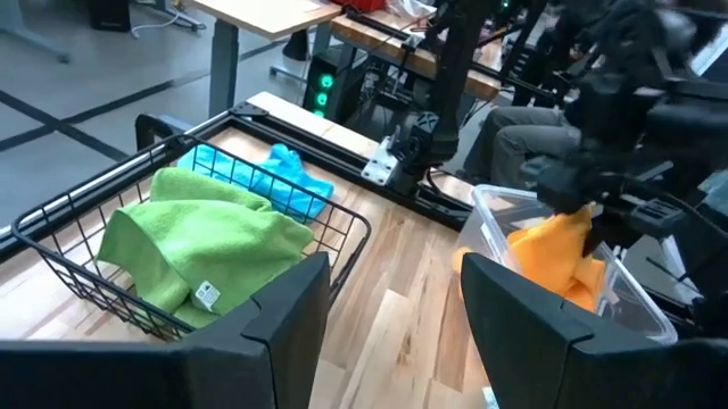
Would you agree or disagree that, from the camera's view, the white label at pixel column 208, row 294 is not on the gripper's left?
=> disagree
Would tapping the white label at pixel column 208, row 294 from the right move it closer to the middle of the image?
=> no
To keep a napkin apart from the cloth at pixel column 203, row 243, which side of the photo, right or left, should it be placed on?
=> right
